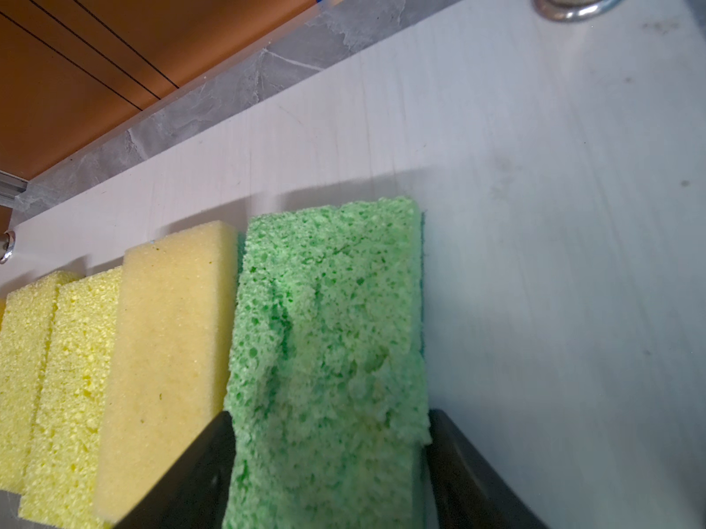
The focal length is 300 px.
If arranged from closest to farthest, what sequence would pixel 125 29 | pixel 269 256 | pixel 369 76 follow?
1. pixel 269 256
2. pixel 369 76
3. pixel 125 29

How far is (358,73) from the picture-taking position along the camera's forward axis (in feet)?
0.466

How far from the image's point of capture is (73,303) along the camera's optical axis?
172mm

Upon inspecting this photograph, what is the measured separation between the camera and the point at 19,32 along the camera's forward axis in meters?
0.274

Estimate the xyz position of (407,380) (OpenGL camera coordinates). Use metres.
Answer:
(0.016, -0.032, -0.089)

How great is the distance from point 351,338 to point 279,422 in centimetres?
3.7

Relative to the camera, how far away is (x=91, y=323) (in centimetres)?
16.0

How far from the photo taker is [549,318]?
96mm

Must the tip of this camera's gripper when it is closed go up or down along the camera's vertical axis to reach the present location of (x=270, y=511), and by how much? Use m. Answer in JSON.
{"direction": "down", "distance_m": 0.028}

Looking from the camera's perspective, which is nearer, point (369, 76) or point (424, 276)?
point (424, 276)

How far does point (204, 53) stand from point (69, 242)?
0.240 meters

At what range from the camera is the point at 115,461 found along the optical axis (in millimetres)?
125

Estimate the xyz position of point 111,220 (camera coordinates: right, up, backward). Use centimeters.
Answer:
(-17.6, 3.0, -20.1)

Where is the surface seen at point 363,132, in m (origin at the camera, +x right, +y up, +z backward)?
(0.004, 0.057, -0.135)

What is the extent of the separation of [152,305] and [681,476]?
0.187 metres

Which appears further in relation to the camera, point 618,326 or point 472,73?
point 472,73

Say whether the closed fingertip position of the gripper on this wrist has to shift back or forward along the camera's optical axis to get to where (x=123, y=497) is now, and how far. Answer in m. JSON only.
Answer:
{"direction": "forward", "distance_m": 0.025}

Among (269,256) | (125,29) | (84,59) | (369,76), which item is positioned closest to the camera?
(269,256)

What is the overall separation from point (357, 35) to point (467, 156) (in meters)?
0.186

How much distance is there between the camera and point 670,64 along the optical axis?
9.7 cm

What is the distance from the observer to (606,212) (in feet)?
0.314

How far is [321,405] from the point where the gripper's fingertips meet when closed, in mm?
6

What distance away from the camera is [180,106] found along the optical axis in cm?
30.8

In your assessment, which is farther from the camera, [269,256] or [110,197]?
[110,197]

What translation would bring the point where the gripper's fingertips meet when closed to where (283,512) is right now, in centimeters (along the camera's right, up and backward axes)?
(-1.4, -2.7, 0.0)

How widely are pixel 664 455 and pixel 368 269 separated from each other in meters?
0.086

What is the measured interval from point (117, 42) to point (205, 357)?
37.3cm
